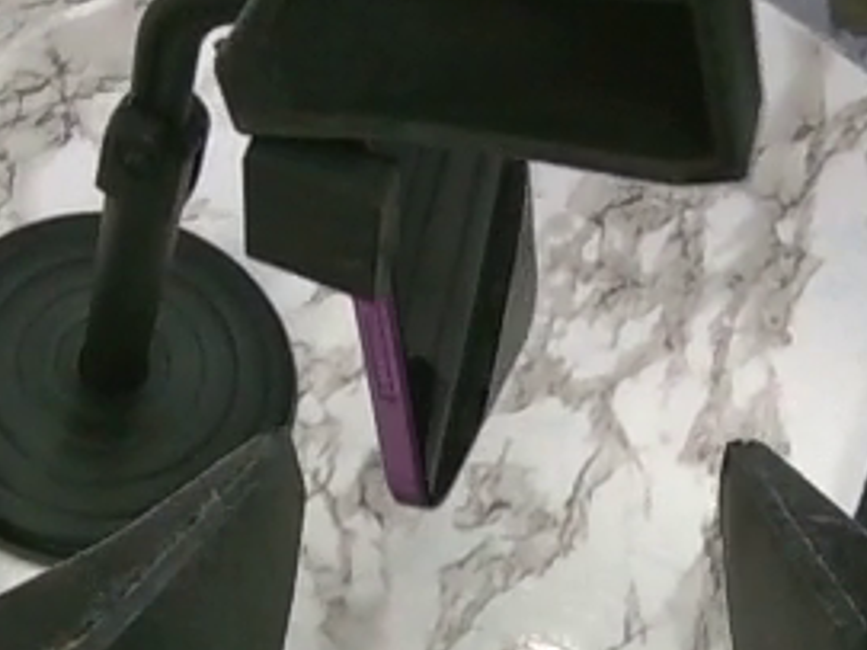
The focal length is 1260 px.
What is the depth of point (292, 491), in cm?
14.5
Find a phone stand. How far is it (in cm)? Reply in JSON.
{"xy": [107, 373], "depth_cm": 35.6}
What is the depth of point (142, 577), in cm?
10.0
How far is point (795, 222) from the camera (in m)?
0.518
